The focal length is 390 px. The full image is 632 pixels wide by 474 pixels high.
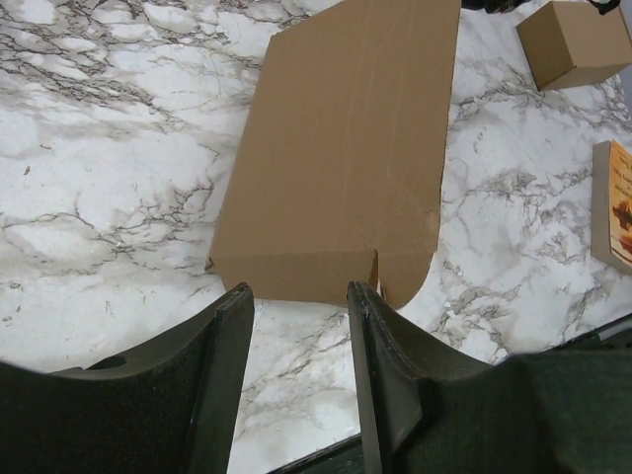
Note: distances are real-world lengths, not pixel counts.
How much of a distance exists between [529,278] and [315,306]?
0.285 m

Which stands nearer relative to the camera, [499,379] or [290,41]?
[499,379]

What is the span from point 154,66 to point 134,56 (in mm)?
15

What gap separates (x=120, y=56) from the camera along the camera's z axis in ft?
0.948

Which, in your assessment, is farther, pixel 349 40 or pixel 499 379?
pixel 349 40

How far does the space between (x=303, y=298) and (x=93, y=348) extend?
146 millimetres

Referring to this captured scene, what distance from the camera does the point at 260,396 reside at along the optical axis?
296 mm

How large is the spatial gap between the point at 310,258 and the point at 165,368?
13.5 cm

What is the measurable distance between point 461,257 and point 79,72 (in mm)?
379

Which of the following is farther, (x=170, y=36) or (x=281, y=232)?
(x=170, y=36)

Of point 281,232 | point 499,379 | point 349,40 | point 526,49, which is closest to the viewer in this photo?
point 499,379

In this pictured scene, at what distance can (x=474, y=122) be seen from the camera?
458 mm

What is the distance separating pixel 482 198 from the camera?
44.3 centimetres

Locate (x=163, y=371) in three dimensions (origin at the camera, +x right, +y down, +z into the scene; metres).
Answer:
(-0.027, 0.023, 0.067)

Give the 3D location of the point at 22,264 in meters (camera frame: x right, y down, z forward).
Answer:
(-0.188, 0.014, 0.242)

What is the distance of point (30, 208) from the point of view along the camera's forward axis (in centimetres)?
24.9

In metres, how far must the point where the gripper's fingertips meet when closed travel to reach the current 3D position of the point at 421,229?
0.057

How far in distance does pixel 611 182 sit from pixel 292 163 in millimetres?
525

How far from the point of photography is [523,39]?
0.525 m

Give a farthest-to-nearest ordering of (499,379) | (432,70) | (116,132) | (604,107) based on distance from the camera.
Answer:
(604,107)
(116,132)
(432,70)
(499,379)

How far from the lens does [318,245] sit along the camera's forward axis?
19.5cm

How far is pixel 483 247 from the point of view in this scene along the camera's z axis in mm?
431

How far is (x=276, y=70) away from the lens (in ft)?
0.933

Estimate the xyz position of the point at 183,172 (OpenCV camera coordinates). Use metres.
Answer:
(-0.105, -0.054, 0.296)

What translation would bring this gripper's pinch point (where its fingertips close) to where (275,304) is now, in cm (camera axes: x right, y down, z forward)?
(-2.9, 3.2, 16.4)

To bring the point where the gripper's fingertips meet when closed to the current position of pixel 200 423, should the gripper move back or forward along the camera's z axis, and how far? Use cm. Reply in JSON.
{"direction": "back", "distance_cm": 6.9}

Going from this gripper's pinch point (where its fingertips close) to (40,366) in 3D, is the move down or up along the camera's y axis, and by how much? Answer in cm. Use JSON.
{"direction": "down", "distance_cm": 5.9}
